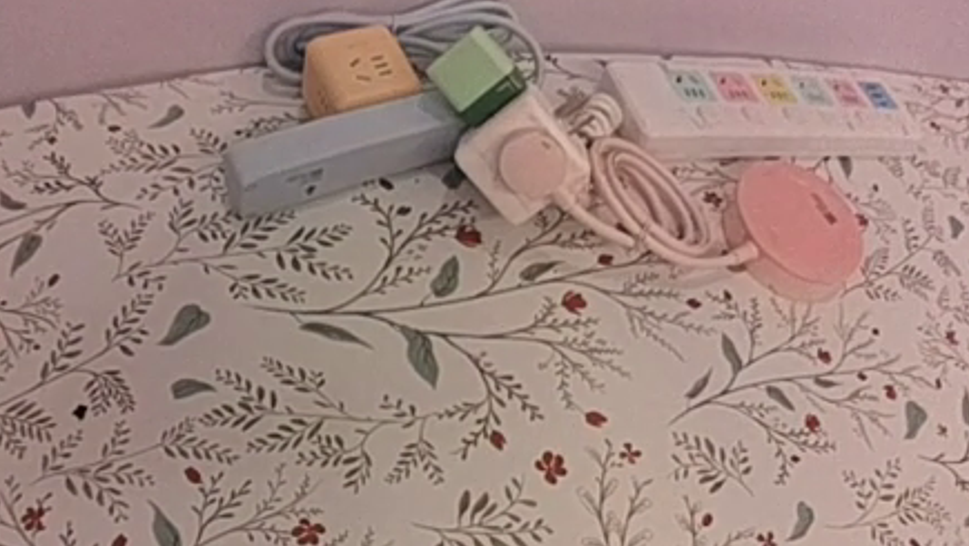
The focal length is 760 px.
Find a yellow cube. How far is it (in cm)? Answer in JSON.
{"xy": [355, 67], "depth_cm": 42.9}
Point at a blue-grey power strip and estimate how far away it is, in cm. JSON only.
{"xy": [326, 157], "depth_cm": 41.5}
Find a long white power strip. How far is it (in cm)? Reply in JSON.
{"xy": [687, 108], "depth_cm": 49.8}
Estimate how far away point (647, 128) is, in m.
0.481
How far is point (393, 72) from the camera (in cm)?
43.2
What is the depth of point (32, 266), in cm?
40.6
